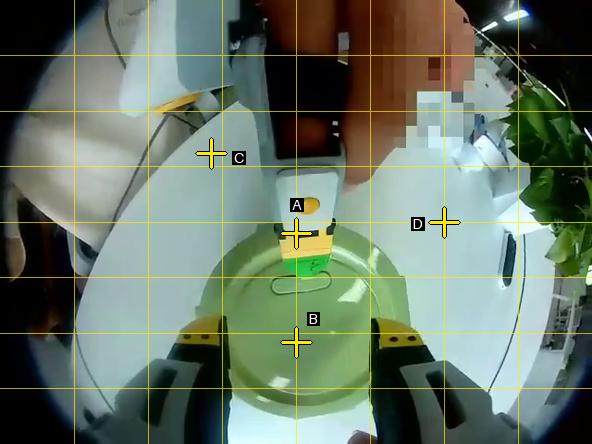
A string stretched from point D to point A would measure 26.3 centimeters.
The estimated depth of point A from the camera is 8.6 centimeters.
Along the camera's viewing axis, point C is 23.9 centimeters out.
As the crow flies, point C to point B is 25.5 centimeters.
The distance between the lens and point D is 24.2 centimeters.
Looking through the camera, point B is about 12.7 centimeters away.
